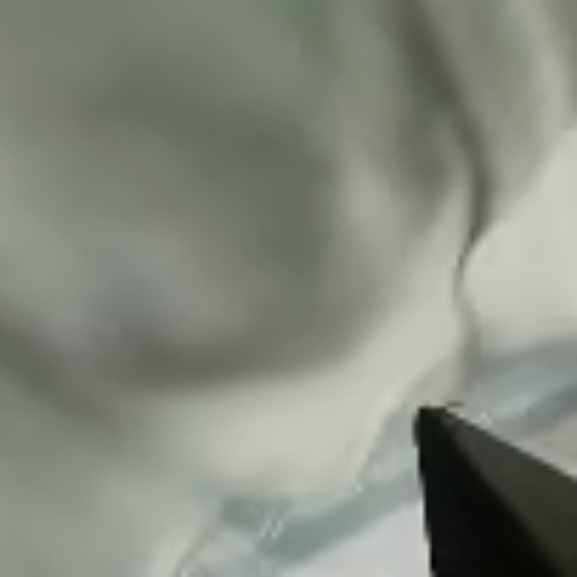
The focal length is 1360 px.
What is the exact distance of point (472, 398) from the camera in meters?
0.384

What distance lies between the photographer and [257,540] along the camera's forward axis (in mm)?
319

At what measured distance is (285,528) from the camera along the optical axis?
0.328 m

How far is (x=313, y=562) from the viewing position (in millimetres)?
351

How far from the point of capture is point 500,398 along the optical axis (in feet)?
1.315

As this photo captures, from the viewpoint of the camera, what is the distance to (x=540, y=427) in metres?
0.441

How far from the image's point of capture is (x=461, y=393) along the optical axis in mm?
372

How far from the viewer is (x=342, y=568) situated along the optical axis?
367 mm
